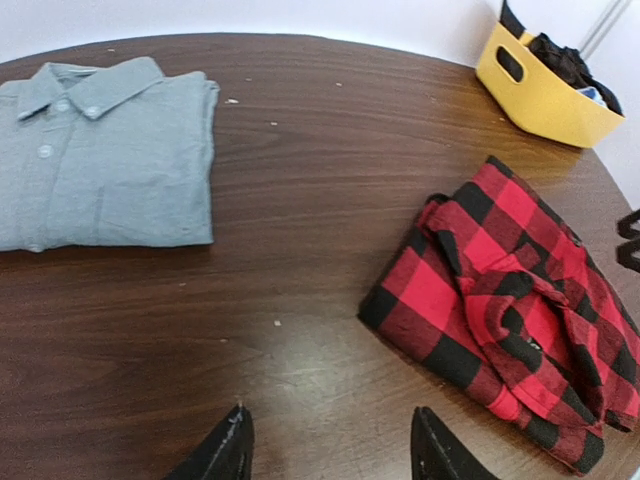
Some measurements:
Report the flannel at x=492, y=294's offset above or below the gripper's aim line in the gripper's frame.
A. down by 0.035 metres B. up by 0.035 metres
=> A
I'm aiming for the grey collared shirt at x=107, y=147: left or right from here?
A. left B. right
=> A
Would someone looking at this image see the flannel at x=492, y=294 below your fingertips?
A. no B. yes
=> A
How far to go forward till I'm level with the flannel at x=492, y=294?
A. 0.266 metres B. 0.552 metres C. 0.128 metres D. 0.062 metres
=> C
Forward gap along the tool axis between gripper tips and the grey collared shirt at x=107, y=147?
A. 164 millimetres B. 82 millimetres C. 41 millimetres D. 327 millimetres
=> A
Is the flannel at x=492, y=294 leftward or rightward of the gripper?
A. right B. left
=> A
